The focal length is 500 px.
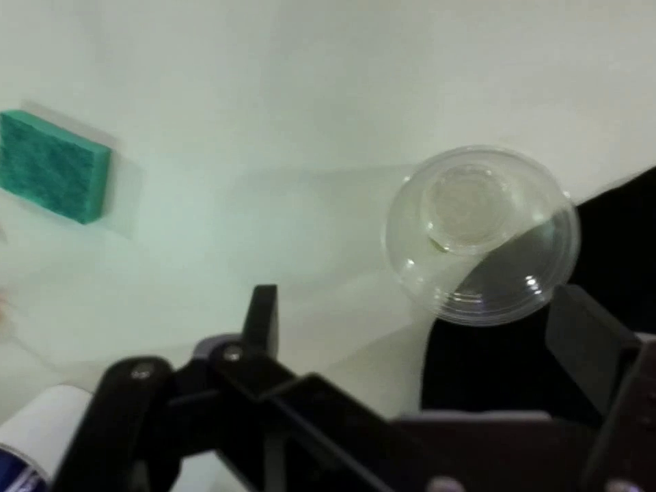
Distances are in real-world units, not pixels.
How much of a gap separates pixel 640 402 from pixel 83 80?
1.270 ft

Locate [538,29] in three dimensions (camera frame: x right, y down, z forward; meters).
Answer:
(0.122, -0.126, 0.294)

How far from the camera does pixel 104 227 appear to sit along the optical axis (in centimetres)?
40.2

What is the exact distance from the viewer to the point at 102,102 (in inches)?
14.36

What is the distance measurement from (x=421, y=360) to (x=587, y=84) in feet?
0.715

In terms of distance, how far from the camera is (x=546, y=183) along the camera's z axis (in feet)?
1.057

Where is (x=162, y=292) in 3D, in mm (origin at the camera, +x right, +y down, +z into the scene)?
(-137, 39, 414)

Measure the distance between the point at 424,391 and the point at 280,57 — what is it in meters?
0.244

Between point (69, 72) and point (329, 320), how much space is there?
10.47 inches

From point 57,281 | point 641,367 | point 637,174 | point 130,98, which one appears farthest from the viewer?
point 57,281

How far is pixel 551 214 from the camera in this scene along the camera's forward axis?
32.6 cm

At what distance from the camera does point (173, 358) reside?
437 mm

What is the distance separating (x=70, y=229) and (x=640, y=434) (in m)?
0.422

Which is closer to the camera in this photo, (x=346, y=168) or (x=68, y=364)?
(x=346, y=168)

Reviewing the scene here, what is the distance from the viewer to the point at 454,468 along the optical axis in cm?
7.4

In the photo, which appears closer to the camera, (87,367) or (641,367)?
(641,367)

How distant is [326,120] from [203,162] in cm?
9.7

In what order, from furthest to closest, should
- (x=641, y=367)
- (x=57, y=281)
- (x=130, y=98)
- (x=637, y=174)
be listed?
(x=57, y=281) → (x=130, y=98) → (x=637, y=174) → (x=641, y=367)

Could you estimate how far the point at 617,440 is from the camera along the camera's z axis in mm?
80

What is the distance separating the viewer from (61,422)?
1.434 ft

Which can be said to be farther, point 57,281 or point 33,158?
point 57,281

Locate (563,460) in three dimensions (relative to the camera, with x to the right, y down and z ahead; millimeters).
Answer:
(40, 37, 86)

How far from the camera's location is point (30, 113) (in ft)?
1.243
